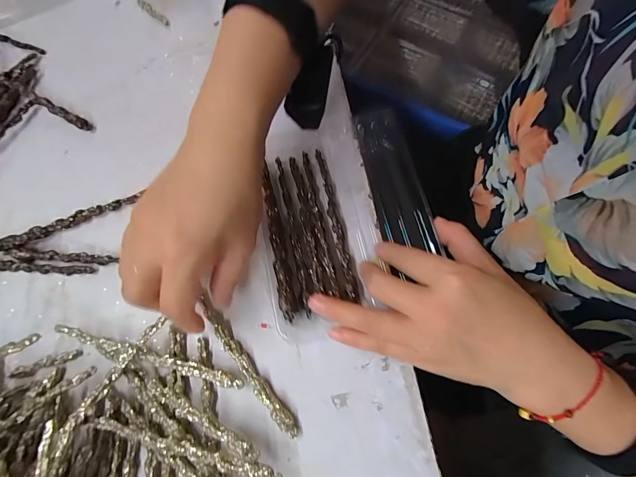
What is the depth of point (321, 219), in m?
0.287
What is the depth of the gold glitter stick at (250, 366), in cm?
27.0
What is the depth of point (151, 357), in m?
0.264
